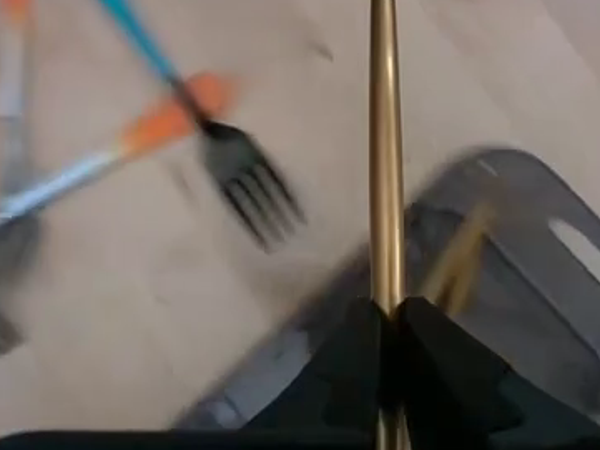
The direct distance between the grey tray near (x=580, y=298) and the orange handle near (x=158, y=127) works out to 8.2 inches.
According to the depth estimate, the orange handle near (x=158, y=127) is 9.8 inches from the camera.
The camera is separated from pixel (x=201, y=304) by 9.7 inches.
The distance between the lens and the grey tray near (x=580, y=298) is 9.4 inches.
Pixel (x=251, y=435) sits 1.4 inches from the camera.
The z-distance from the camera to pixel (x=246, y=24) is 9.9 inches.
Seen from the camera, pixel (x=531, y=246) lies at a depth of 9.5 inches.
